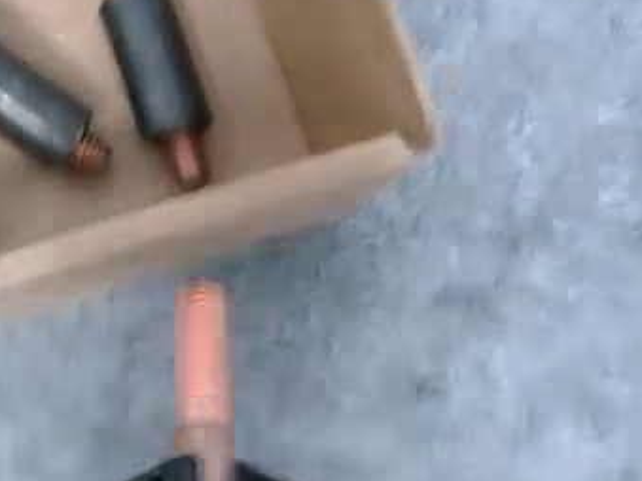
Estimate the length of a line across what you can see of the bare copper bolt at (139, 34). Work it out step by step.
Real span ≈ 1.7 cm
Opposite edges: (112, 42), (179, 23)
Span in the image = √((179 − 112)² + (42 − 23)²) = 70 px
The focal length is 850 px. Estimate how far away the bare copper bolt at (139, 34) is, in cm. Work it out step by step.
Depth = focal length × real span / span in the image = 850 × 1.7 / 70 = 20.6 cm
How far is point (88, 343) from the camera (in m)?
0.21
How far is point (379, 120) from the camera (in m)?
0.17
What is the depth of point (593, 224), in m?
0.23
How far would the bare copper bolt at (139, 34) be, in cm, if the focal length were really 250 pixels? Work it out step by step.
Depth = focal length × real span / span in the image = 250 × 1.7 / 70 = 6.1 cm
